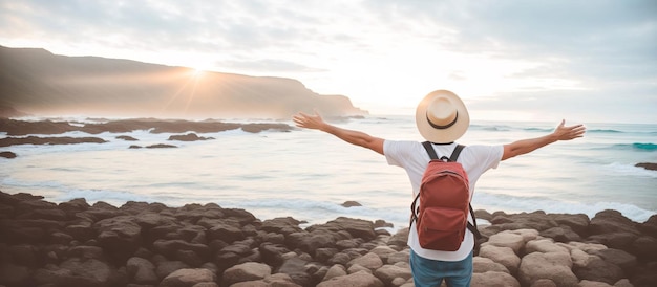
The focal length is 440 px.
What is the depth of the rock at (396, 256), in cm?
557.0
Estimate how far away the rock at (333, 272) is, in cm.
500.0
